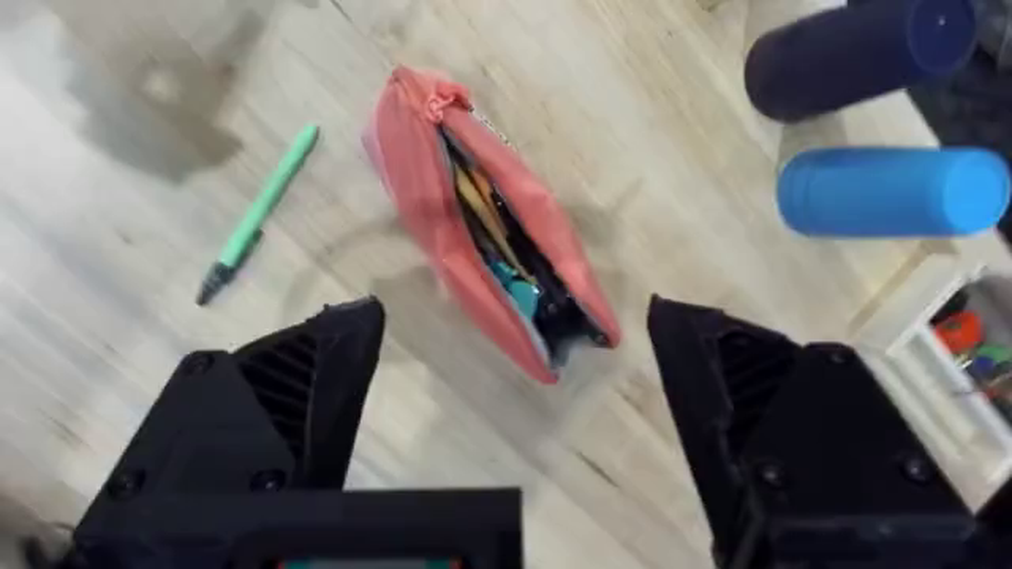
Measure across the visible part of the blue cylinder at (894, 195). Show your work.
True size ≈ 6.2 cm
Edge pixels: (894, 147), (894, 237)
Apparent size = 237 − 147 = 90 px
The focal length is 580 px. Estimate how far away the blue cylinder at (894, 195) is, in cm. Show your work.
Distance from the camera = focal length × true size / apparent size = 580 × 6.2 / 90 = 40.0 cm
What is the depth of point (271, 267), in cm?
40.9
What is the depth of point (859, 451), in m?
0.115
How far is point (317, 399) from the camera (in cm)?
13.9
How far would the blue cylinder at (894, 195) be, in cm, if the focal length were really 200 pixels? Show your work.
Distance from the camera = focal length × true size / apparent size = 200 × 6.2 / 90 = 13.8 cm
